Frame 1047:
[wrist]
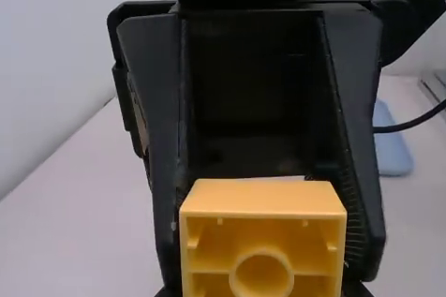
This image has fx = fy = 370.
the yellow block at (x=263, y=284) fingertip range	0.019 m
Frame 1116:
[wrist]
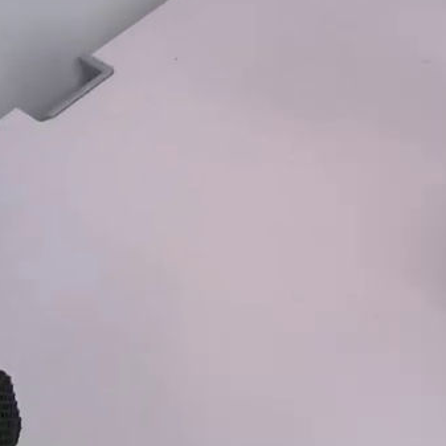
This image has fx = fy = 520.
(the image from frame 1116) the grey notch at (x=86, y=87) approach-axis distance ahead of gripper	0.295 m
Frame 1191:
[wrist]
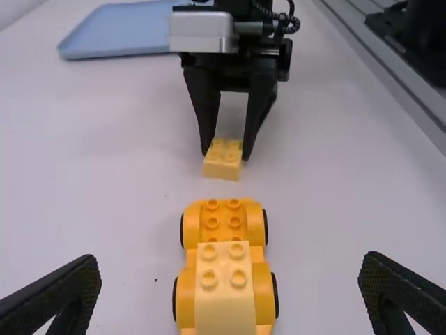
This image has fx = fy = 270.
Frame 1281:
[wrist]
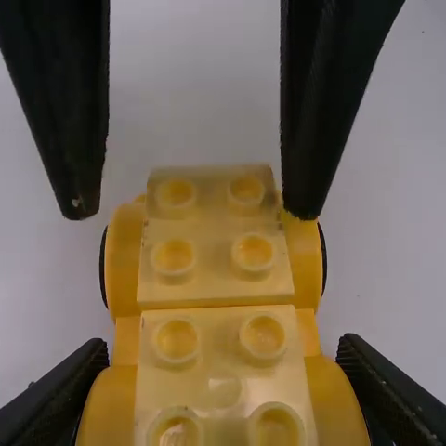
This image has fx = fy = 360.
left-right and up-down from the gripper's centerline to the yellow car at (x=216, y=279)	left 0.002 m, up 0.028 m
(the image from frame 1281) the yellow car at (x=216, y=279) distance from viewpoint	0.078 m
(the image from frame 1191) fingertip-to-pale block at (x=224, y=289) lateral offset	left 0.003 m
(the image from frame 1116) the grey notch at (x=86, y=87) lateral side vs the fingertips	left
